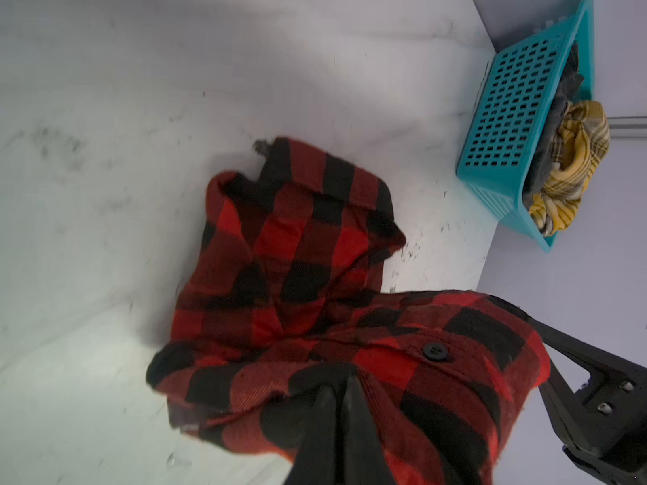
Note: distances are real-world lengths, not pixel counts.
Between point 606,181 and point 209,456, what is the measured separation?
0.786 meters

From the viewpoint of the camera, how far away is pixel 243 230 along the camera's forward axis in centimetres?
21.5

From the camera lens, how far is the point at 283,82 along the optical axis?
8.44 inches

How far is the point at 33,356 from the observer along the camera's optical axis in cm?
16.9

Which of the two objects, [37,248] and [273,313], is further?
[273,313]

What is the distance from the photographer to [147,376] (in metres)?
0.190

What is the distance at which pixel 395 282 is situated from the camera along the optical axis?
0.387 meters

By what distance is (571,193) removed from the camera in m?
0.463

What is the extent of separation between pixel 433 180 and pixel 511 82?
6.47 inches

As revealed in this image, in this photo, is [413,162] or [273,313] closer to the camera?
[273,313]

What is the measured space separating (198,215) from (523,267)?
0.670 m

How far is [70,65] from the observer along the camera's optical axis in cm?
14.7

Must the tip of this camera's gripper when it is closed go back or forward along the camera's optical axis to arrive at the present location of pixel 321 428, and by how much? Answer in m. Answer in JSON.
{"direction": "back", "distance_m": 0.023}

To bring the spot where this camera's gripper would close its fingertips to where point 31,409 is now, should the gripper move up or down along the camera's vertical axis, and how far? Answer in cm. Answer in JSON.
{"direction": "down", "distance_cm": 4.2}

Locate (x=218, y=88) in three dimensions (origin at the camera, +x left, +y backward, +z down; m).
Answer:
(0.070, -0.189, -0.097)

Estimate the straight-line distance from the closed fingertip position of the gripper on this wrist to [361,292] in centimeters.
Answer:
19.6

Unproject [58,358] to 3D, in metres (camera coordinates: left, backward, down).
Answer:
(0.157, -0.176, 0.065)

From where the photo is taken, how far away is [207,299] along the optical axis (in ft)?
0.657

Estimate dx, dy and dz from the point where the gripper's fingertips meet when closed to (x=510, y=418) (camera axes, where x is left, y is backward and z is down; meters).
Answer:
(-0.075, -0.019, 0.022)

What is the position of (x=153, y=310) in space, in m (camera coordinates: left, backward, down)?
(0.118, -0.200, 0.044)

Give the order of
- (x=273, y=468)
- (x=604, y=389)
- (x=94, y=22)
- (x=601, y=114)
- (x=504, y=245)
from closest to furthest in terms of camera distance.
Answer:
(x=94, y=22)
(x=604, y=389)
(x=273, y=468)
(x=601, y=114)
(x=504, y=245)

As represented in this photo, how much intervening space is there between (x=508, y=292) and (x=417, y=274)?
338 mm

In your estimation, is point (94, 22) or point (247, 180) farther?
point (247, 180)

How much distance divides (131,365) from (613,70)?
0.721 metres

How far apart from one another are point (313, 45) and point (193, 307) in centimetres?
21.0

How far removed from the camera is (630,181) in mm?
486

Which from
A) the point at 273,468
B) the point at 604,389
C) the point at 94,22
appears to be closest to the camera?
the point at 94,22
